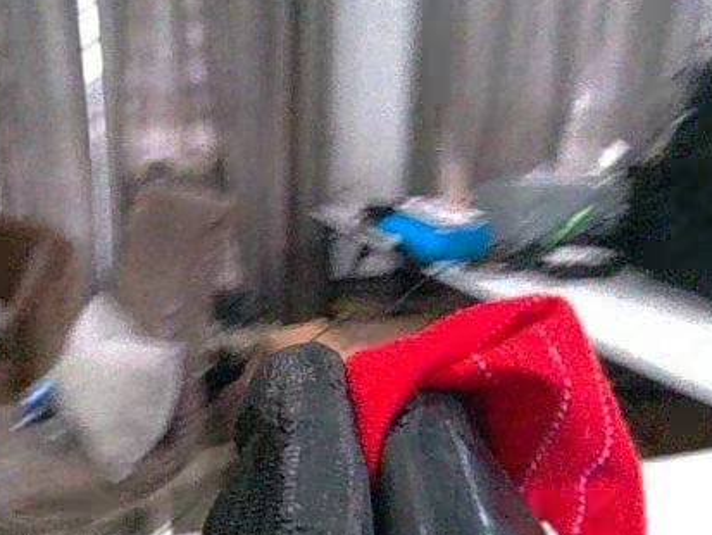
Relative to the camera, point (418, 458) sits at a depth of 7 cm.
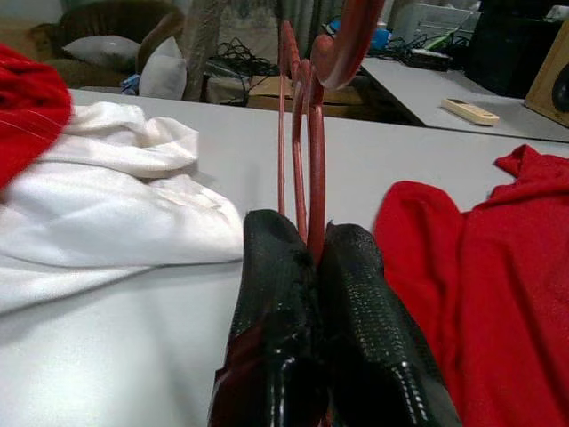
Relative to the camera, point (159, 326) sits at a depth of 23 cm.
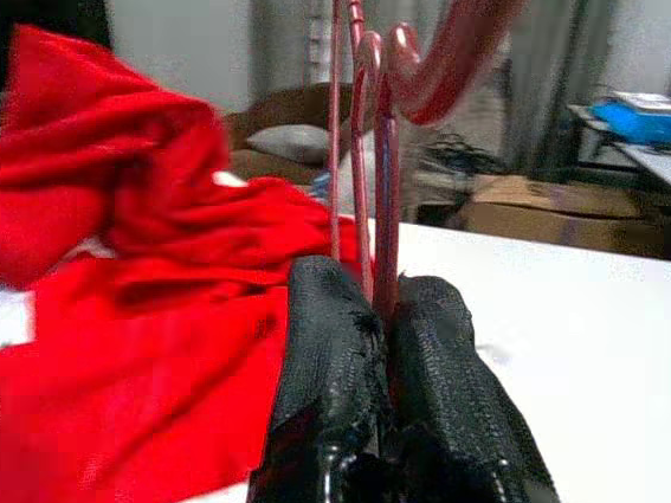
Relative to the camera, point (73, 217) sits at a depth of 29 cm.
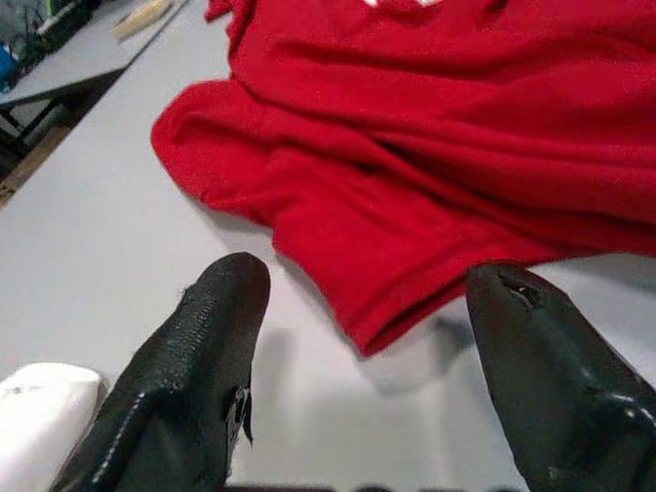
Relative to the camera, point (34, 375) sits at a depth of 23 cm.
